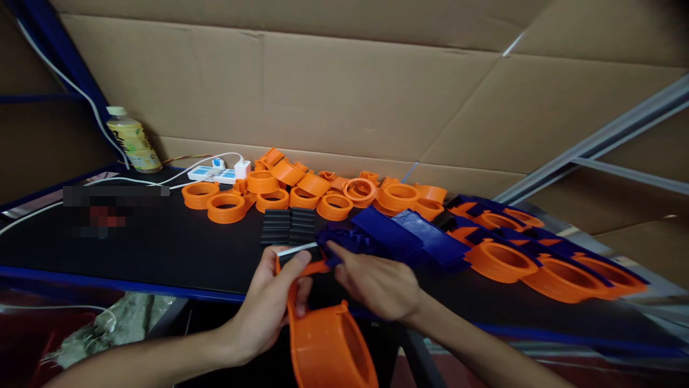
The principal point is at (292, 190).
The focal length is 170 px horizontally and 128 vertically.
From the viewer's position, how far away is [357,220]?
34.7 cm

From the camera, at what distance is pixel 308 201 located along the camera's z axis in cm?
40.8

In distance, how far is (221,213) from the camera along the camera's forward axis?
0.356 metres

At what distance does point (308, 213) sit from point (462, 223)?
33.1cm

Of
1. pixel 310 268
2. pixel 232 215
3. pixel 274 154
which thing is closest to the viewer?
pixel 310 268

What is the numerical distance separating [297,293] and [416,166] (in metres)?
0.504

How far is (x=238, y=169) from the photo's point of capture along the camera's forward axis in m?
0.442

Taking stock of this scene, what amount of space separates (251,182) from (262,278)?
10.35 inches

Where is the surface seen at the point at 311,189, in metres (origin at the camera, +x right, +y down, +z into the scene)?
(0.045, -0.002, 0.405)

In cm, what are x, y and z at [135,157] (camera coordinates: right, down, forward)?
(-40.1, -11.0, 43.9)

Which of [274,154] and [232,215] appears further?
[274,154]

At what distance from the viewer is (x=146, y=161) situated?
0.460 metres

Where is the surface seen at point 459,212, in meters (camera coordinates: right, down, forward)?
(0.482, 0.084, 0.495)

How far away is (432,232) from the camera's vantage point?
1.081 feet

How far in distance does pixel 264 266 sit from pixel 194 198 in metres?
0.269

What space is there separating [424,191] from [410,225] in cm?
17.0

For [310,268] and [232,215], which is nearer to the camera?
[310,268]

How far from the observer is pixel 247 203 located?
41.9 cm

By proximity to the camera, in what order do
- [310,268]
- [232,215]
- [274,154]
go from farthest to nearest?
[274,154]
[232,215]
[310,268]

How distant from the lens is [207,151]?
50.2cm

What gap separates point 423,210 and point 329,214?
0.253m

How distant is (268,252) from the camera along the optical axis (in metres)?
0.240
